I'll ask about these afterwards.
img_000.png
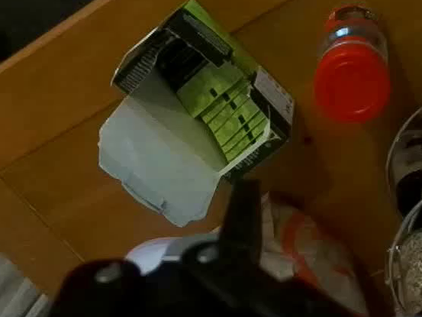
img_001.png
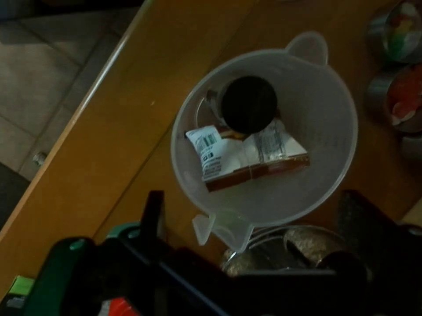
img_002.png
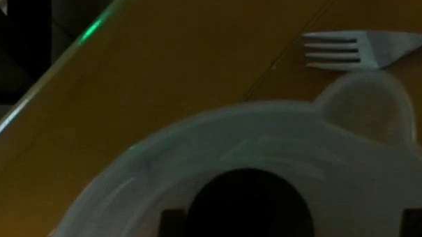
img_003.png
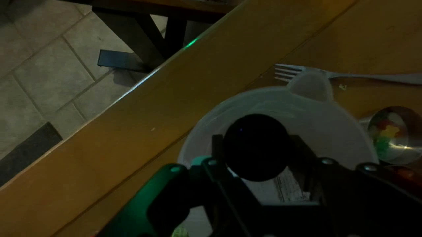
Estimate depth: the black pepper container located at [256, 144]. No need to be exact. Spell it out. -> sixteen centimetres
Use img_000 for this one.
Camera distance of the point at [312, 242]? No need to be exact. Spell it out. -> fifty-three centimetres
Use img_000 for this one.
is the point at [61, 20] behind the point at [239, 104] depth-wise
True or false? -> true
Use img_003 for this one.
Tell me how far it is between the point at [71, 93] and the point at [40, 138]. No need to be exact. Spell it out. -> twenty-seven centimetres
